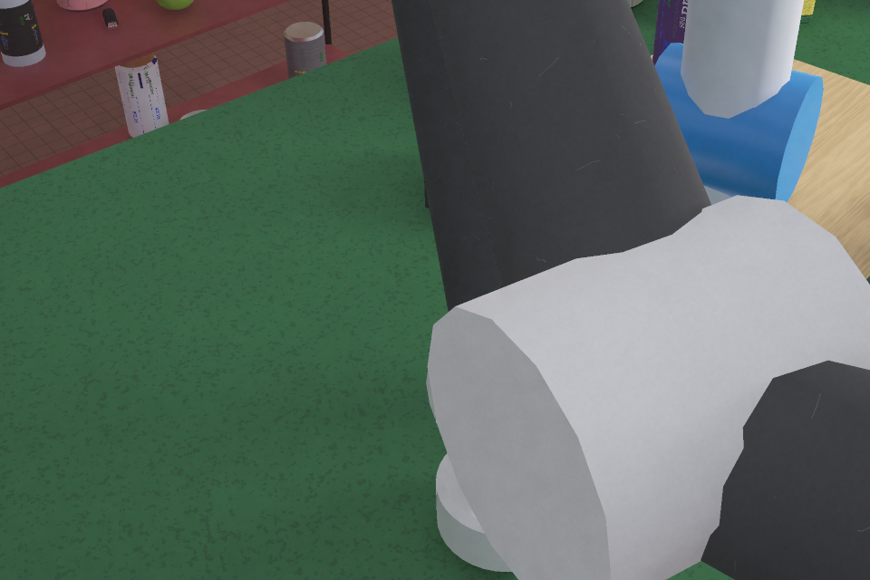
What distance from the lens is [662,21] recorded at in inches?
34.09

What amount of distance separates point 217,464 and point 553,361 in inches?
19.93

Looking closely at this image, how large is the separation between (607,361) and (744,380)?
0.021 metres

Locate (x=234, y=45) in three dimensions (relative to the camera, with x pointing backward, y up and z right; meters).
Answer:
(-2.843, 0.573, -0.471)

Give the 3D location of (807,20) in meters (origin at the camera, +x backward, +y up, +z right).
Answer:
(-1.020, 0.227, 0.314)

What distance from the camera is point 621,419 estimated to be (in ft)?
0.556

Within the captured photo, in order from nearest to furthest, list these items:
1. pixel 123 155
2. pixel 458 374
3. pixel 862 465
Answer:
pixel 862 465 → pixel 458 374 → pixel 123 155

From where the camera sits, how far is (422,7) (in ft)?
1.533

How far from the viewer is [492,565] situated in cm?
58.7

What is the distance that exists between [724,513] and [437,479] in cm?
42.6

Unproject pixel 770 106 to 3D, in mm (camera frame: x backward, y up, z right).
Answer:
(-549, 83, 152)

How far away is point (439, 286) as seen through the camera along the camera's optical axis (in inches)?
30.08

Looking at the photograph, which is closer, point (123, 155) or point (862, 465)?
point (862, 465)

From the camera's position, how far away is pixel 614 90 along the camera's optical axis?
217 millimetres

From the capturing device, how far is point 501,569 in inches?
23.16

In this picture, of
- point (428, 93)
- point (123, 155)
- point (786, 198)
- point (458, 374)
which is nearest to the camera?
point (458, 374)

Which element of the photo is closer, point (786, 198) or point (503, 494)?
point (503, 494)

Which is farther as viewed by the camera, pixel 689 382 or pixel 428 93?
pixel 428 93

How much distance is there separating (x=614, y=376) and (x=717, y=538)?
3.1 cm

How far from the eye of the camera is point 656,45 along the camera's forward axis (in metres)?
0.884

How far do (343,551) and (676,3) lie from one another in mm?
460

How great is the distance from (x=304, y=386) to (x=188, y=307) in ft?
0.348

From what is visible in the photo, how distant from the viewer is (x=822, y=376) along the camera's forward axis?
7.12 inches
